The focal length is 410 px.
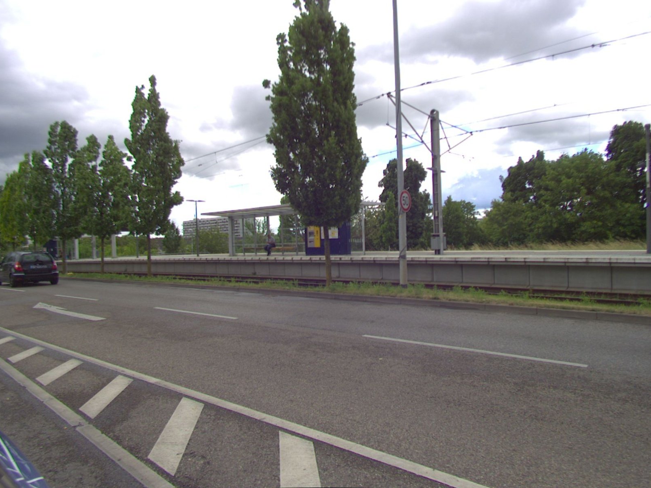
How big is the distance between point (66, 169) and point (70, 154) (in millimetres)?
1034

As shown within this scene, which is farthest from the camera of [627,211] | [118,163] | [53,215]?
[627,211]

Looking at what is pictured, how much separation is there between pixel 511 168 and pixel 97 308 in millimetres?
40973

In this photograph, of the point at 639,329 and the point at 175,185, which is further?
the point at 175,185

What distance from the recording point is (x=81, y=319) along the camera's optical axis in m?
9.15

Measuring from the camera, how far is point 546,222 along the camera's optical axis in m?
32.6

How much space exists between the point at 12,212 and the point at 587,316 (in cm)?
4007

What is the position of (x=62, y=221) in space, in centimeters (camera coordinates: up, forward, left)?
(136, 2543, 1653)

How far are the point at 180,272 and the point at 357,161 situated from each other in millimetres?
19188

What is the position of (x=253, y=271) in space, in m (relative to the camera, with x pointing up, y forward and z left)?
(-1.50, 23.23, 4.10)

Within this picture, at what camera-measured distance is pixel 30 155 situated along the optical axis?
30387 mm

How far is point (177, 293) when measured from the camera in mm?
13979

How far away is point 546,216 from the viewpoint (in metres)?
33.0

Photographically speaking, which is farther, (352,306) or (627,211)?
(627,211)

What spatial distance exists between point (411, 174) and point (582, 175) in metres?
17.4

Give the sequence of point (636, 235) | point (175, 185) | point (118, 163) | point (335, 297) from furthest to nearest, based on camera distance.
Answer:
point (636, 235) > point (118, 163) > point (175, 185) > point (335, 297)

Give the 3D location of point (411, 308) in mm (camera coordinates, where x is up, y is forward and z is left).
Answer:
(-1429, 9186, -1934)

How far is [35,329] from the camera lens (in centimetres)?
797

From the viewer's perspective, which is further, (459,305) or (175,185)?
(175,185)

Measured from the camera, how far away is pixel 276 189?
12994 millimetres

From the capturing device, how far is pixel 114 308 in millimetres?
10905

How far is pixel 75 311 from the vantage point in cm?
1029

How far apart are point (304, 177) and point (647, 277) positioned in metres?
11.3
